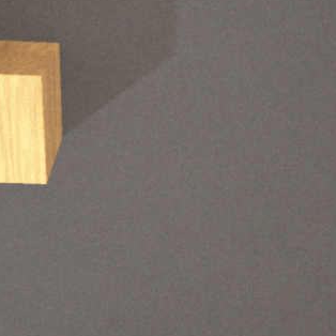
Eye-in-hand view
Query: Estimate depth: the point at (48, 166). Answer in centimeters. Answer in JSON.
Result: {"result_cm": 22.3}
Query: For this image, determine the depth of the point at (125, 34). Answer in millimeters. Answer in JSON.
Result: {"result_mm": 238}
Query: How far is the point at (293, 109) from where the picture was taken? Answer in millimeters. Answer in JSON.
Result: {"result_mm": 257}
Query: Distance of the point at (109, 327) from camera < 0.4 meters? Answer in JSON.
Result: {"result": true}
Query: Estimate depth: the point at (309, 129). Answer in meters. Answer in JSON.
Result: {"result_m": 0.262}
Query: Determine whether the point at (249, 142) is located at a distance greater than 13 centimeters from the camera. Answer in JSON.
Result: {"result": true}
